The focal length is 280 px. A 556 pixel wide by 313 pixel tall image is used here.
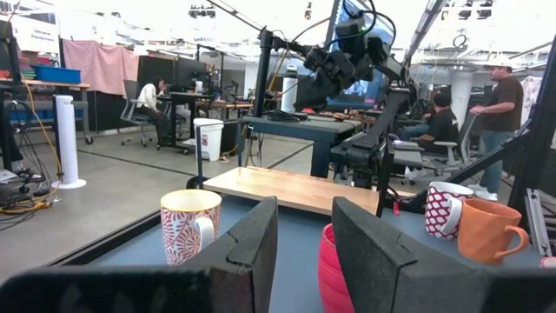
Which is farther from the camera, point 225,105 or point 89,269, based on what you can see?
point 225,105

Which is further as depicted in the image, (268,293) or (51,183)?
(51,183)

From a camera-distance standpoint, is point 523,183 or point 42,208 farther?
point 42,208

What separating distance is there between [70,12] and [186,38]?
5.857ft

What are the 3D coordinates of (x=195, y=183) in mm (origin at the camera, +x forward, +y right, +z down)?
(727, -221, 63)

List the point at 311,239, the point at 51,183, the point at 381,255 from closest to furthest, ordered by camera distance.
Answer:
the point at 381,255 → the point at 311,239 → the point at 51,183

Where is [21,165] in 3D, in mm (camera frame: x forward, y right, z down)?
(2872, -2676, 65)

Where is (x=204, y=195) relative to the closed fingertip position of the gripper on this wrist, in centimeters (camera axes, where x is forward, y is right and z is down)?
(31.3, -12.4, 3.5)

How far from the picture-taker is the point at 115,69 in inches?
176.26

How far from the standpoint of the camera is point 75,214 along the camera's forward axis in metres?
2.386

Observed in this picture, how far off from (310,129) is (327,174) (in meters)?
0.213

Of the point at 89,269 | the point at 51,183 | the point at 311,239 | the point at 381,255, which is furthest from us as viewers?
the point at 51,183

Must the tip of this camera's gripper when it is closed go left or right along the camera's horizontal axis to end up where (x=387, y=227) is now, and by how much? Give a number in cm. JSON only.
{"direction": "right", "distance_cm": 1.9}

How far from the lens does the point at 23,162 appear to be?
3.168 meters

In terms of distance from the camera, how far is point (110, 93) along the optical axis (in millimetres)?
4572

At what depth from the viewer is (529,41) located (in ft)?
13.318

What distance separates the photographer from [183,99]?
4.246 meters

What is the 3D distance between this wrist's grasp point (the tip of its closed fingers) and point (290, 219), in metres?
0.512

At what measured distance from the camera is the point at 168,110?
441.2 cm

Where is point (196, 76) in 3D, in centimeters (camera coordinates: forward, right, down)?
(461.6, -137.8, -136.9)

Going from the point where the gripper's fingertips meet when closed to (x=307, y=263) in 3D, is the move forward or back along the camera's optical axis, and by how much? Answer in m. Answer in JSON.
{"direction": "forward", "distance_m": 0.343}

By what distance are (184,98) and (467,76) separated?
438.8cm

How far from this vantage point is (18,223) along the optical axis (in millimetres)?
2163

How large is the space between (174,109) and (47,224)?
2.561m

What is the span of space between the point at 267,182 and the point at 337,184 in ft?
0.603

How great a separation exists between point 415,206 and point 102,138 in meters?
5.784

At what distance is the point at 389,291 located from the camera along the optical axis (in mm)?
63
